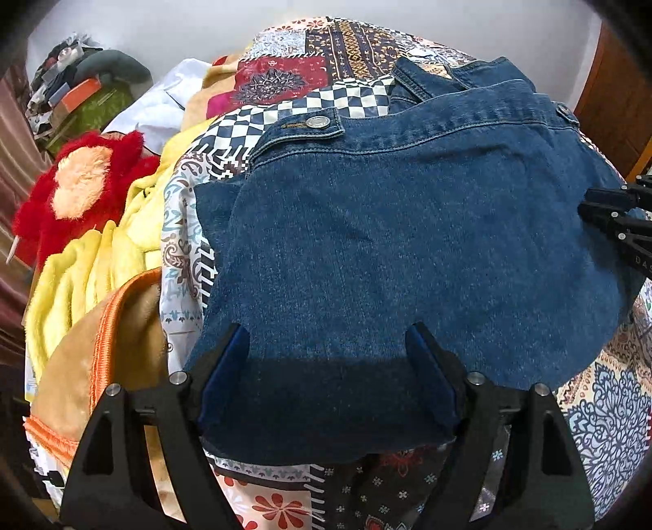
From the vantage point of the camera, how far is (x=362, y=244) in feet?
0.429

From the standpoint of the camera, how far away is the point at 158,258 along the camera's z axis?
150 mm

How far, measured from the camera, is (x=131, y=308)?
0.113 metres

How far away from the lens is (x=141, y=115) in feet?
1.327

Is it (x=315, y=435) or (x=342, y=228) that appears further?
(x=342, y=228)

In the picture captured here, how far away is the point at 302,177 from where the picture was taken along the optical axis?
14.5 cm

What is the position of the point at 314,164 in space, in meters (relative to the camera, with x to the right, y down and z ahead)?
(-0.008, -0.061, 0.148)

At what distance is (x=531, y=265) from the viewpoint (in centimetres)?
11.0

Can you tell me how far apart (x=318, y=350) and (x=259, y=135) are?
0.618ft

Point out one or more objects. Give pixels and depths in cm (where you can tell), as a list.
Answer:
- white cloth (163, 110): 42.8 cm
- yellow cloth (82, 277)
- wooden door (611, 102)
- patchwork bedspread (346, 49): 32.9 cm
- blue denim garment (408, 224): 13.1 cm
- red plush (78, 192)

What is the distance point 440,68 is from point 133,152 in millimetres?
492

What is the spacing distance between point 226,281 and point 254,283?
1.7 centimetres

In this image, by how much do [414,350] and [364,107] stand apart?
0.227 meters

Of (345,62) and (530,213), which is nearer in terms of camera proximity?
(530,213)

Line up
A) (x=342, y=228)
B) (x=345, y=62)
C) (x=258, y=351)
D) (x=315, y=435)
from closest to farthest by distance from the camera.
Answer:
(x=315, y=435), (x=258, y=351), (x=342, y=228), (x=345, y=62)

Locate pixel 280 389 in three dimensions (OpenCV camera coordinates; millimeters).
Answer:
(-21, 58, 103)

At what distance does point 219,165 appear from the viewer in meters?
0.189

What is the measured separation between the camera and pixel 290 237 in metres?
0.135
